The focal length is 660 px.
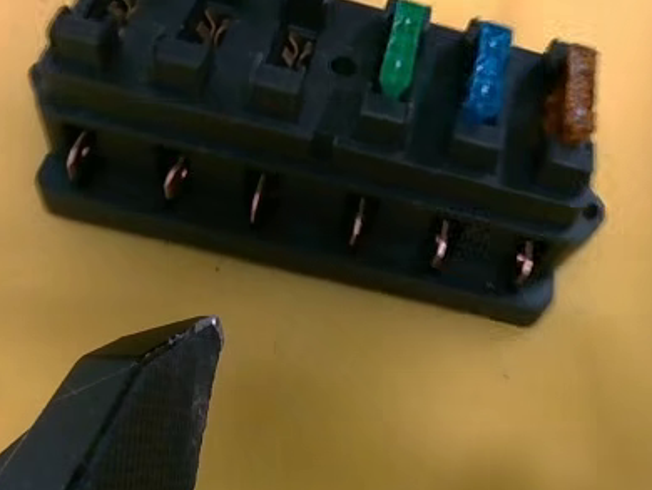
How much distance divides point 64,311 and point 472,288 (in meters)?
0.076

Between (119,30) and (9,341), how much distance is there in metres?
0.057

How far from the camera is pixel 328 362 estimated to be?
0.122 metres

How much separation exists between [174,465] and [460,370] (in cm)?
6.1

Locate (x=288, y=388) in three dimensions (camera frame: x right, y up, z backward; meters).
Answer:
(-0.006, -0.026, -0.118)

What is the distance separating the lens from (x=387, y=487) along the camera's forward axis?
0.109 metres

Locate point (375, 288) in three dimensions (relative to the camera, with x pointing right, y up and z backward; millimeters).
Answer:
(10, -9, -131)

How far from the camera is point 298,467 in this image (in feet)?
0.355

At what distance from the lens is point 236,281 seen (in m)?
0.131

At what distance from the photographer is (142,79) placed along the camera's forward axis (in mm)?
116

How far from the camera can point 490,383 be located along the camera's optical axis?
0.403ft

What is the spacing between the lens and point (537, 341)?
129 mm

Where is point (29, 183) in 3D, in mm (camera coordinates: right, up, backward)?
(-59, 12, -138)

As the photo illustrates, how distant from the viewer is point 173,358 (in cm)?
8.4

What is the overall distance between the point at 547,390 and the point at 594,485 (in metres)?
0.020

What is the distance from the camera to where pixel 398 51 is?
0.118 m

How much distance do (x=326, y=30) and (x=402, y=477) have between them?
83 mm
